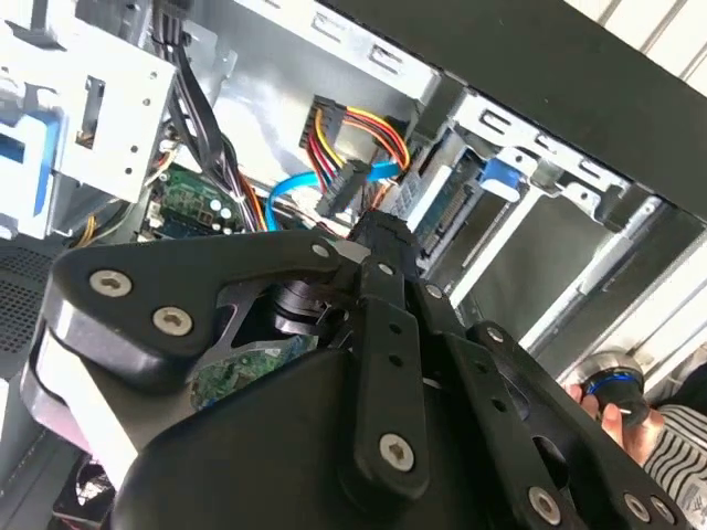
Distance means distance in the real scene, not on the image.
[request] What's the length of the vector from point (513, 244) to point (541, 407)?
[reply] 216 mm
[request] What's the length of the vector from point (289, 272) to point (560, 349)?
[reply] 165 mm
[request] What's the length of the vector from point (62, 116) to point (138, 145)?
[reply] 29 mm
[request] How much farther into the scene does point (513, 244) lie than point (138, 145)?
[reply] 130 mm
